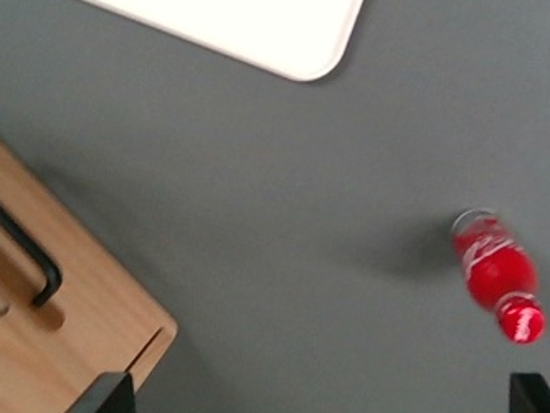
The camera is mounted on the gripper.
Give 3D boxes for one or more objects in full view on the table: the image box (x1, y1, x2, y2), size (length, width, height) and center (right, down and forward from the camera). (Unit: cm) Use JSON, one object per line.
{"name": "red soda bottle", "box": [451, 210, 545, 344], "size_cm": [4.7, 4.2, 18.9], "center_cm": [16.8, 4.1, 48.2]}

